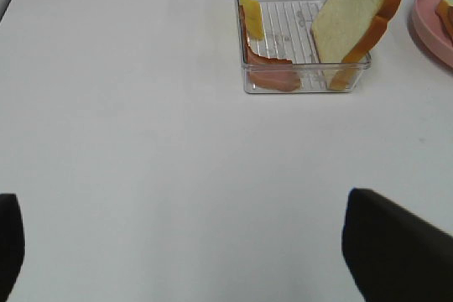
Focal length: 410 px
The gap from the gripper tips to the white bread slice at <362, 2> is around 0.38 metres.
